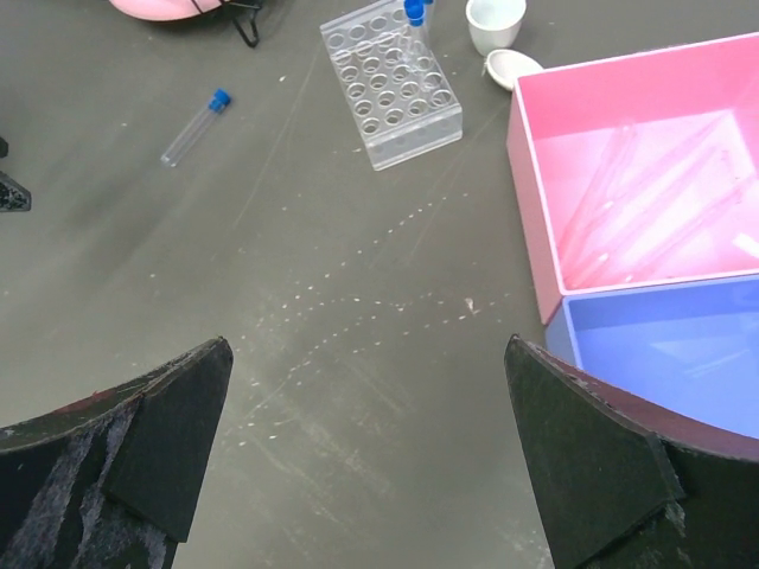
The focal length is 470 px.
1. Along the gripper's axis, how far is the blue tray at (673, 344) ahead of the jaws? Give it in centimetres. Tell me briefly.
Estimated 7.8 centimetres.
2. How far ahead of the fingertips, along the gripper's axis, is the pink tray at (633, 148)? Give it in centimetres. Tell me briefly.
Close to 21.4 centimetres.
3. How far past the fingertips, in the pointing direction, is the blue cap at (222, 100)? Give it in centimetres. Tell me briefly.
About 31.8 centimetres.
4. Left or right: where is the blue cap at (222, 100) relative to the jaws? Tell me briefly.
Confirmed: left.
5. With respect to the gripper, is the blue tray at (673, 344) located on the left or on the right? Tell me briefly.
Right.
